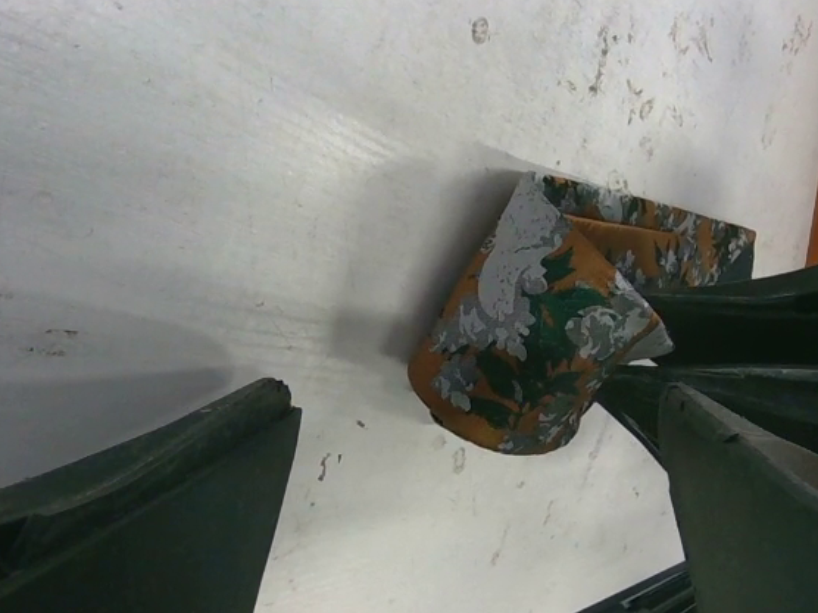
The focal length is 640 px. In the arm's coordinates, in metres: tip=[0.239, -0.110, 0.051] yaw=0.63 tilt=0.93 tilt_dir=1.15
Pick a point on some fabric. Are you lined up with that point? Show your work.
Fabric: pixel (548, 319)
Where the gripper would land, going straight down: (353, 331)
Error right in the picture ≈ 0.035 m
Error up in the picture ≈ 0.003 m
Picture right, in the arm's axes = (cos(yaw), sin(yaw)) = (cos(0.63), sin(0.63)) = (0.808, 0.589)
Picture up, in the arm's axes = (-sin(yaw), cos(yaw)) = (-0.589, 0.808)
Move = error right * picture right + error up * picture up = 0.035 * (0.808, 0.589) + 0.003 * (-0.589, 0.808) = (0.027, 0.023) m
Target = tip + move = (0.239, -0.110) + (0.027, 0.023) = (0.266, -0.087) m
Distance to move = sqrt(0.027^2 + 0.023^2) = 0.035 m
Lined up (within 0.02 m)? 0.035 >= 0.02, so no
